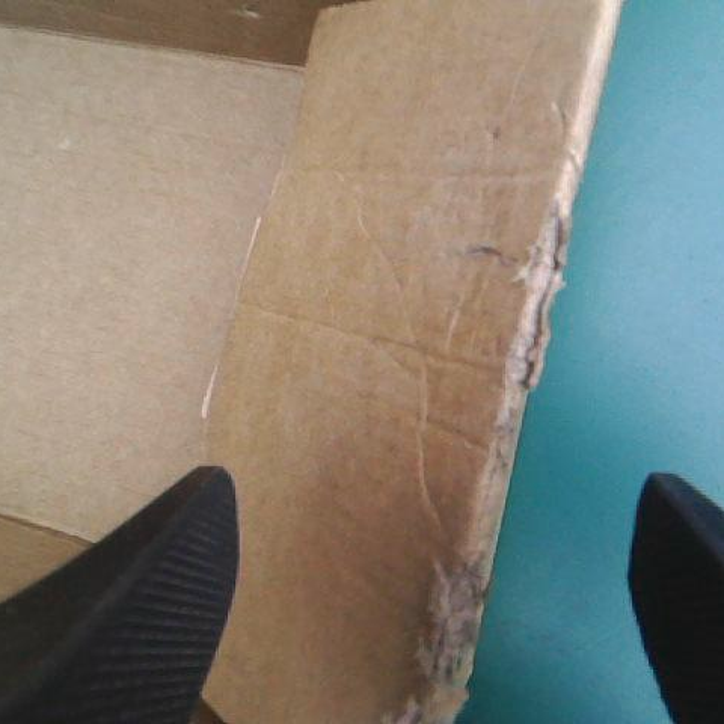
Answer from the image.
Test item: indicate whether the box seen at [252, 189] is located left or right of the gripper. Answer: left
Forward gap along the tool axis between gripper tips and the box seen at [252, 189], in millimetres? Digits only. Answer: 143
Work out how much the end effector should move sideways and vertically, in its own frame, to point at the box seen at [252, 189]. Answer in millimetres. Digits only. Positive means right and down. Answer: [-59, -29]
